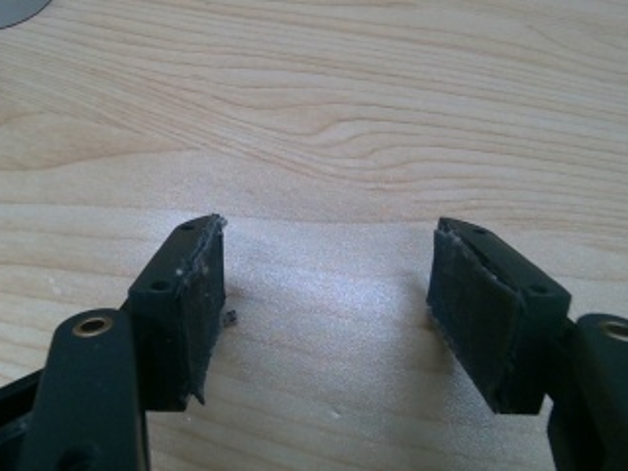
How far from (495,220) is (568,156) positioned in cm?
3.7

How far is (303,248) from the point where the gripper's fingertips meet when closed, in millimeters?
7

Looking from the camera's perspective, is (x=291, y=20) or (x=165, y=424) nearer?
(x=165, y=424)

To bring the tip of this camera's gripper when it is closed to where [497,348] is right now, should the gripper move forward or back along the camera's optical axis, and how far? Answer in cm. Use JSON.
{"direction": "back", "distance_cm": 3.9}

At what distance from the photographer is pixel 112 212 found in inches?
4.60

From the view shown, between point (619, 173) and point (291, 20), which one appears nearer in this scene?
point (619, 173)

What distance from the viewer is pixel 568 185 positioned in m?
0.129

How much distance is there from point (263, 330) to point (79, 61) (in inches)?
4.67

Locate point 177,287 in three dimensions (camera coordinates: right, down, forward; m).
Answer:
(-0.019, 0.007, 0.059)

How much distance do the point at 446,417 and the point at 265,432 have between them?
1.57 inches

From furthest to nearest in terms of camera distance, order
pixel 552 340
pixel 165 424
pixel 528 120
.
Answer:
pixel 528 120
pixel 165 424
pixel 552 340

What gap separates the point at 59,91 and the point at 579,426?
0.539 feet

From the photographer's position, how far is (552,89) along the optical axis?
0.149 meters

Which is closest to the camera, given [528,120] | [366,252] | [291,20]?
[366,252]

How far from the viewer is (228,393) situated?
9.5 centimetres

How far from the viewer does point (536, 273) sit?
0.073 m

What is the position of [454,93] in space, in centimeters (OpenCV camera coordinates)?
(4.7, -4.8, 14.6)

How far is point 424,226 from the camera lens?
12.0 cm

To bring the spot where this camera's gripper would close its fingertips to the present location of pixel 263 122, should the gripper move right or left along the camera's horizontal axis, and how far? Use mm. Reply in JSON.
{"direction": "left", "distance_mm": 19}

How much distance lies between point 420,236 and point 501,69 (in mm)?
78

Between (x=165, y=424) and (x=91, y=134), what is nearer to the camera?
(x=165, y=424)

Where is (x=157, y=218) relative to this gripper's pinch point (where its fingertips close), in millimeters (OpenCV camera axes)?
(-47, -11, 4)

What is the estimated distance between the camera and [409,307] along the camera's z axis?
0.354 feet

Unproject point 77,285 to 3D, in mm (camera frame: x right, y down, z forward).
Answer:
(-61, 13, 106)

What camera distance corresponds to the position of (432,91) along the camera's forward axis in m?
0.146

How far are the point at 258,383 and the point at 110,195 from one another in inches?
2.69

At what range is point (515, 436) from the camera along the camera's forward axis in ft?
0.310
